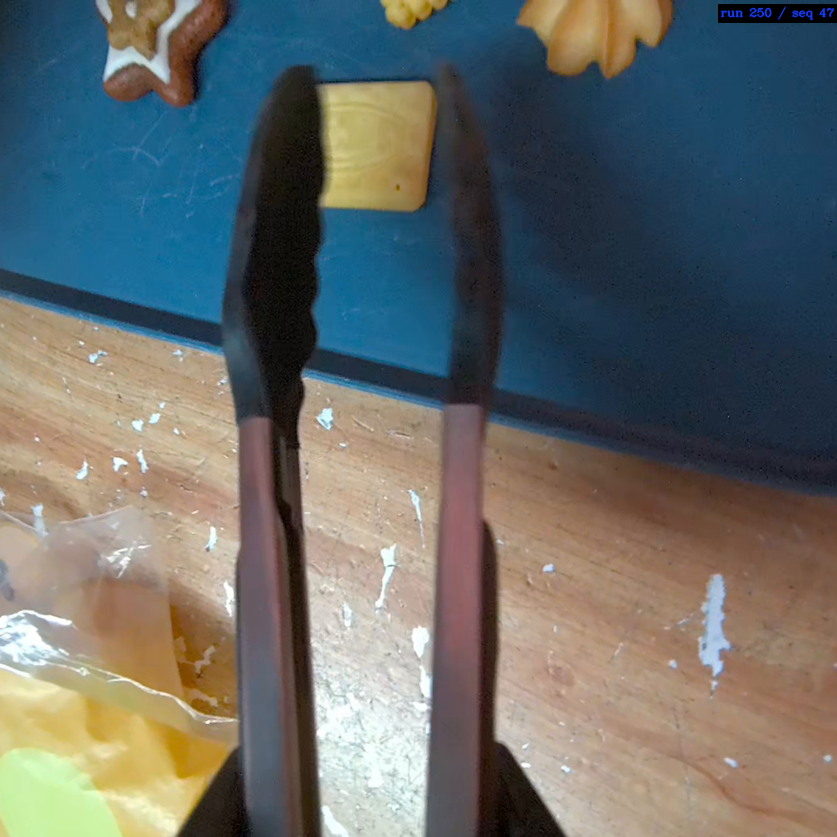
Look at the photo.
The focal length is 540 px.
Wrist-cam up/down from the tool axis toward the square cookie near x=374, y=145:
Up
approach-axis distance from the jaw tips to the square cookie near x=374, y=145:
6 in
